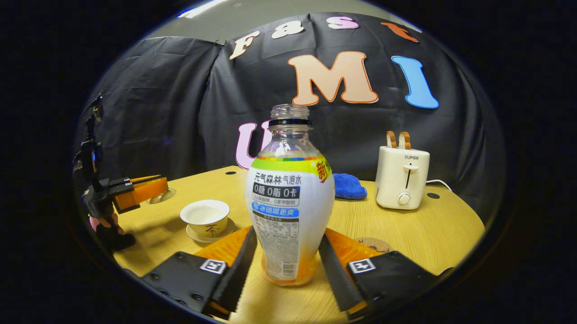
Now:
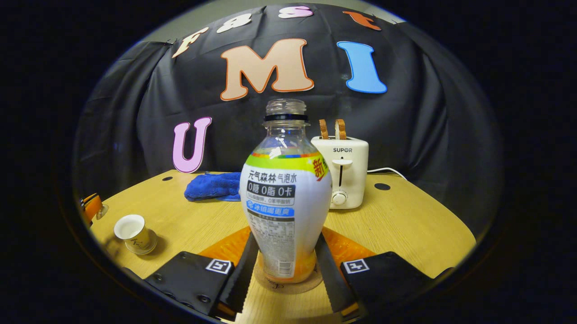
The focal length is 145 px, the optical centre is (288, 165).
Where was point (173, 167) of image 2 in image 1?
[235, 163]
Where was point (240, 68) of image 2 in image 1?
[309, 77]
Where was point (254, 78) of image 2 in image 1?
[324, 87]
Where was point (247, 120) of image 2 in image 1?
[317, 126]
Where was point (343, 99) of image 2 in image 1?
[403, 113]
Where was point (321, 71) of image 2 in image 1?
[383, 85]
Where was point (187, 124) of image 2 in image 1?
[254, 125]
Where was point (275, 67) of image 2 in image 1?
[342, 79]
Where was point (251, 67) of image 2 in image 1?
[320, 76]
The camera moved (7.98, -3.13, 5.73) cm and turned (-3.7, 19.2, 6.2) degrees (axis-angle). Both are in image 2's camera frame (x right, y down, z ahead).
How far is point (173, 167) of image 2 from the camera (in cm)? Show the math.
Same point in image 1: (235, 163)
Lens distortion: too large to triangulate
Depth by eye ≈ 76.1 cm
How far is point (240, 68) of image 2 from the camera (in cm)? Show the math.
Same point in image 1: (309, 77)
Lens distortion: too large to triangulate
Depth by eye ≈ 53.3 cm
